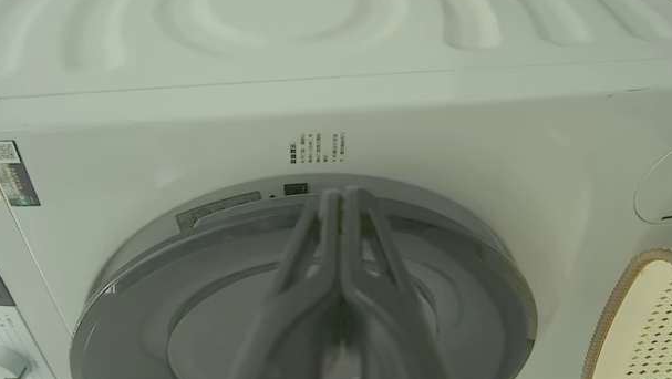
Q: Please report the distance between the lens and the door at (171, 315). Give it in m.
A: 0.496 metres
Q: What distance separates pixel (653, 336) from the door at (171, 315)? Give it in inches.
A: 19.5 inches
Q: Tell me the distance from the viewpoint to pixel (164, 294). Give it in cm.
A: 47.2 centimetres
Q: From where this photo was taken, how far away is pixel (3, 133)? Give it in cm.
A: 38.9 centimetres
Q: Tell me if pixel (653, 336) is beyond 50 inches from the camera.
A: nope
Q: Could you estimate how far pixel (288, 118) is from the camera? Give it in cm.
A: 41.6 centimetres
